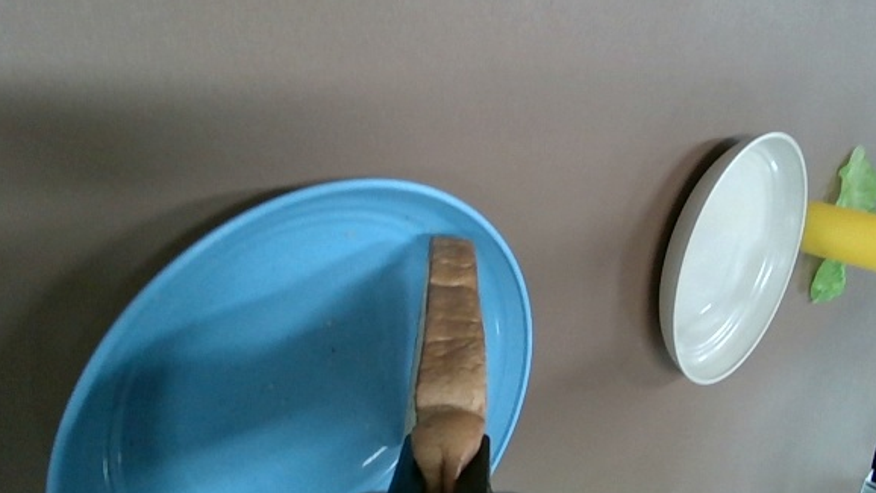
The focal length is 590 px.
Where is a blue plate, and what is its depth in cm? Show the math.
Pixel: (243, 392)
Endpoints: (52, 455), (522, 279)
Span in pixels = √((522 − 52)² + (455 − 279)²) = 502 px
True span ≈ 18.5 cm
Depth = focal length × true span / span in pixels = 590 × 18.5 / 502 = 21.7 cm
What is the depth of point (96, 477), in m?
0.190
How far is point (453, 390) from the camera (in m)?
0.155
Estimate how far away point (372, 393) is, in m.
0.266
